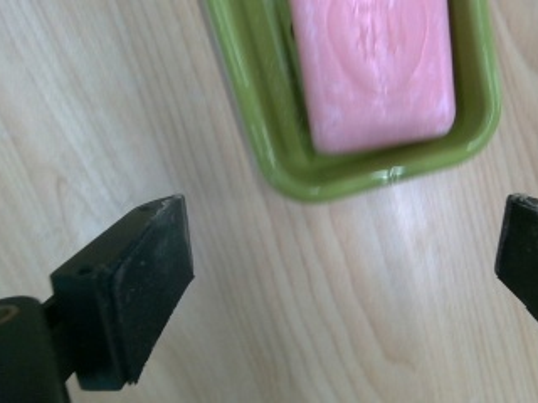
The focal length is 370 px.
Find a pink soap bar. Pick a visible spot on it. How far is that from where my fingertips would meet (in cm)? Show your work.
Where the fingertips would meet: at (352, 222), depth ≈ 11.2 cm
Pink soap bar: at (372, 42), depth ≈ 11.4 cm
Forward = object depth - fingertip depth = 11.4 - 11.2 = 0.2 cm
Right of the fingertips ≈ 0.6 cm
Down from the fingertips ≈ -5.6 cm
Total distance = sqrt(forward^2 + right^2 + down^2) = sqrt(0.2^2 + 0.6^2 + (-5.6)^2) = 5.6 cm
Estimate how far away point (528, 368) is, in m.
0.197
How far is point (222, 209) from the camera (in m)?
0.168
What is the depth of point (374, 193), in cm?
17.1
